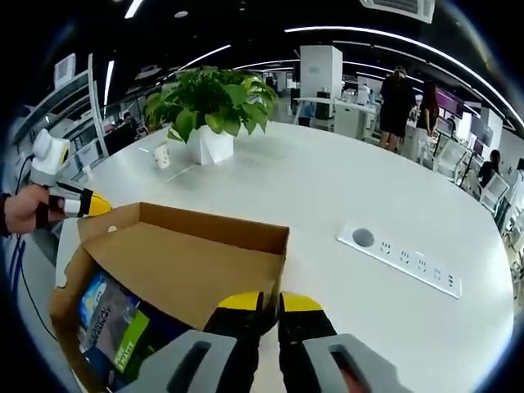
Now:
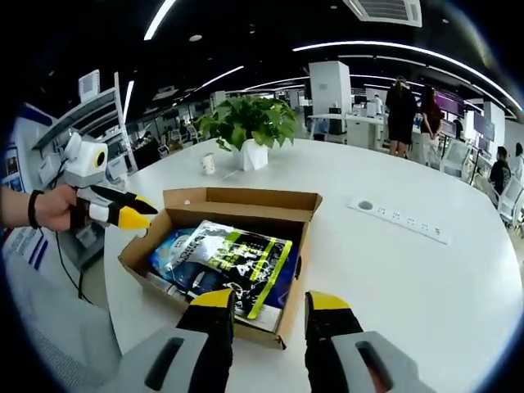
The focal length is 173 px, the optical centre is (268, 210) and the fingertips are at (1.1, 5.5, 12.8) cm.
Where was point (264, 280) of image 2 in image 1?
out of view
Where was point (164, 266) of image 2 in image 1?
[90, 323]
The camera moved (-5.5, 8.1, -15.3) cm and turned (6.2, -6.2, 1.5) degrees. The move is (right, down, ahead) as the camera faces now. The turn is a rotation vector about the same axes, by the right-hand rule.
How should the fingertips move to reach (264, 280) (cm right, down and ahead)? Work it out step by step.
Same point in image 1: out of view, so can't triangulate
Depth: about 18.6 cm
Right of the camera: about -0.4 cm
Down from the camera: about 8.0 cm
From the fingertips = (right, down, depth) - fingertips = (-0.4, 8.0, 18.6) - (1.1, 5.5, 12.8) = (-1.5, 2.5, 5.8) cm
Between the fingers? no
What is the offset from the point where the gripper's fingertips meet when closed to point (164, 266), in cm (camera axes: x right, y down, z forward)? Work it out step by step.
Same point in image 1: (90, 323)
Lens distortion: too large to triangulate
Depth: about 26.1 cm
Right of the camera: about -19.0 cm
Down from the camera: about 10.2 cm
From the fingertips = (right, down, depth) - fingertips = (-19.0, 10.2, 26.1) - (1.1, 5.5, 12.8) = (-20.1, 4.7, 13.3) cm
Between the fingers? no
